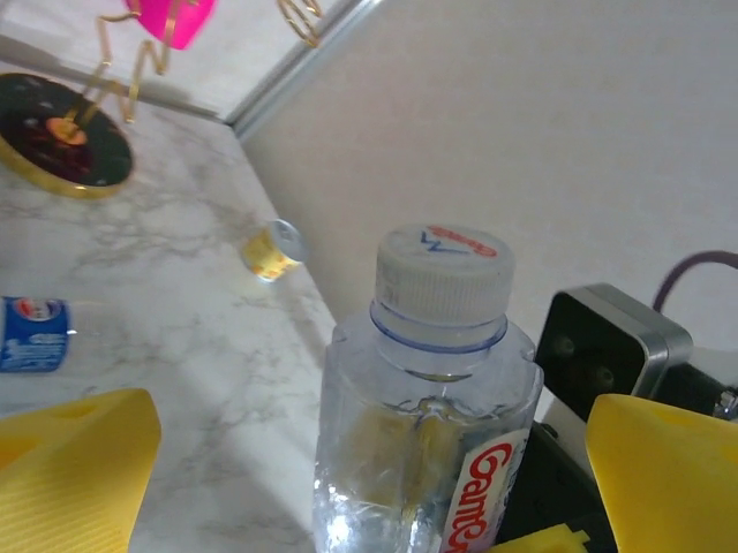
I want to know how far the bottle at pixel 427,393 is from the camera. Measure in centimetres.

Around 10.8 centimetres.

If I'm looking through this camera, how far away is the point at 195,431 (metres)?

0.451 metres.

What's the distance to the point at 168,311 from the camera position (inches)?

It's about 19.8 inches away.

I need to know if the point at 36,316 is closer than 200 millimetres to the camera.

no

